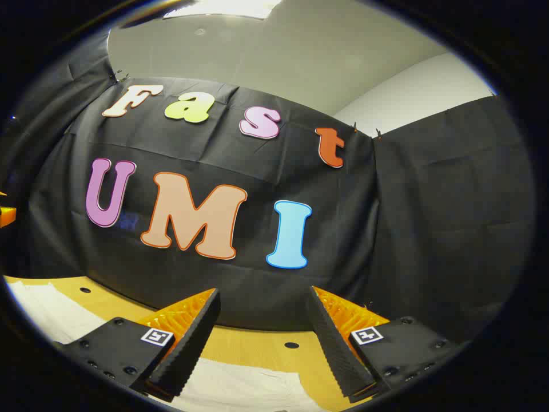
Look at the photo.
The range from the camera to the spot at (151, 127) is 59 centimeters.
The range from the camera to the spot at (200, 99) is 72 centimeters.
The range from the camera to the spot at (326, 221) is 80 centimeters.
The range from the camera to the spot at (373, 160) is 114 centimeters.
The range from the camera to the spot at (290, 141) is 84 centimeters.
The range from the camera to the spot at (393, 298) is 65 centimeters.
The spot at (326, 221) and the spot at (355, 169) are 47 centimeters apart.
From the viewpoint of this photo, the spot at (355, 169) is 101 centimeters away.
